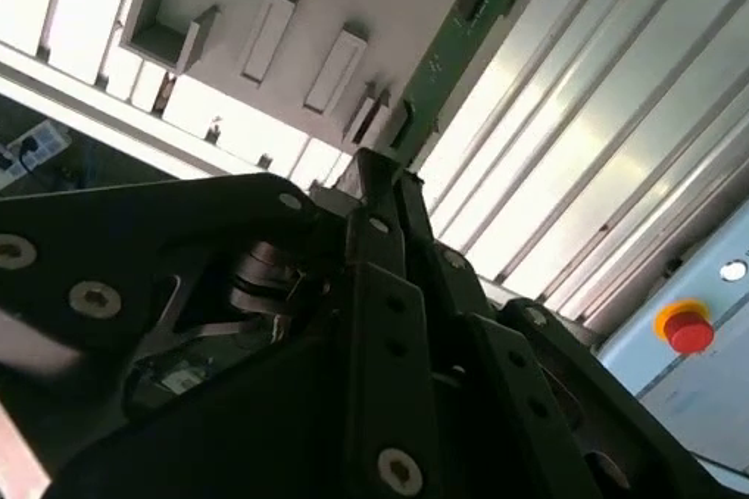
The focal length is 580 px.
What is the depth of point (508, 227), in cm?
42.5
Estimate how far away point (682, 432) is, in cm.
47.5
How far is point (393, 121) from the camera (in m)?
0.170
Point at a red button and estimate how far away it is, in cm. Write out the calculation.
Pixel: (689, 333)
Endpoints: (688, 312), (688, 354)
Apparent span = 354 - 312 = 42 px
True span: about 2.9 cm
Depth = focal length * true span / apparent span = 580 * 2.9 / 42 = 40.0 cm
